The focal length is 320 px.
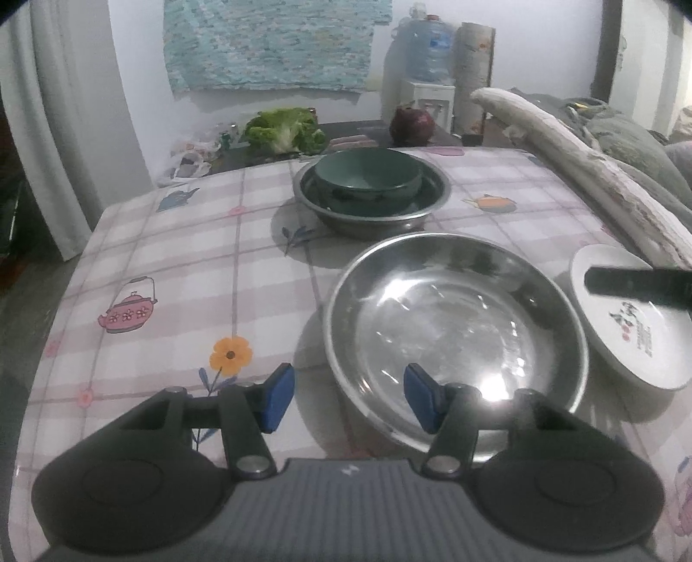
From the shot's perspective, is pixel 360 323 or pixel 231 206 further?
pixel 231 206

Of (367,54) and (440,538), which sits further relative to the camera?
(367,54)

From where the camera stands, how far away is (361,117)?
6.203ft

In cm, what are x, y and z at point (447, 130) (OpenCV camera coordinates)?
(62.1, -104.1, 179.0)

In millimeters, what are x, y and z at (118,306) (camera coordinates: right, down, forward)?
(-243, 12, 277)

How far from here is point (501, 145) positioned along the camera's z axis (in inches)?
26.91

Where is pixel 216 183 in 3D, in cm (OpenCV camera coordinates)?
(-20.2, -17.0, 44.1)

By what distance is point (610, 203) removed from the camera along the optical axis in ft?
1.271

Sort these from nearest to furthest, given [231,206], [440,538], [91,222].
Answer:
1. [440,538]
2. [231,206]
3. [91,222]

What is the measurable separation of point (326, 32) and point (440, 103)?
2.666 ft

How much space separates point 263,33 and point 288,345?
196.9 centimetres

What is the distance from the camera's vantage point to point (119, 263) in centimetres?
32.5

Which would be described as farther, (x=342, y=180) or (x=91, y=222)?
(x=91, y=222)

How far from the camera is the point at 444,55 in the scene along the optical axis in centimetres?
142.6

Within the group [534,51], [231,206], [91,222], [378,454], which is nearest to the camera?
[378,454]

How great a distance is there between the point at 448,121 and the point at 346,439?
2027mm

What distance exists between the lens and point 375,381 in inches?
8.42

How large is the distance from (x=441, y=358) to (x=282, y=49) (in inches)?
78.28

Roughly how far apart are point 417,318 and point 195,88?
2.069 metres

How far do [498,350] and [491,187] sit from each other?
283 mm

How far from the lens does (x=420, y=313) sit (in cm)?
25.9

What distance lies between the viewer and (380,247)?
263 mm

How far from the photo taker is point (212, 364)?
0.765ft
